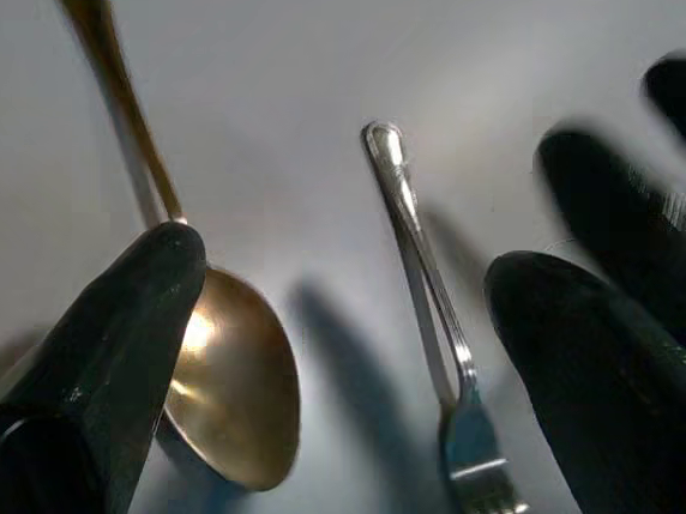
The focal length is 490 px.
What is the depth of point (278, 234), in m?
0.176
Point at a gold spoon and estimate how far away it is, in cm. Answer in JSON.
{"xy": [234, 389], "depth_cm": 13.2}
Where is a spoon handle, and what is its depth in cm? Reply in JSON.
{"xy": [386, 150], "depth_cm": 21.9}
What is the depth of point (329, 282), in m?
0.178
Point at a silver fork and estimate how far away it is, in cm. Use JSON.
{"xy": [474, 461], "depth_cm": 17.1}
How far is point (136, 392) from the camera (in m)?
0.069
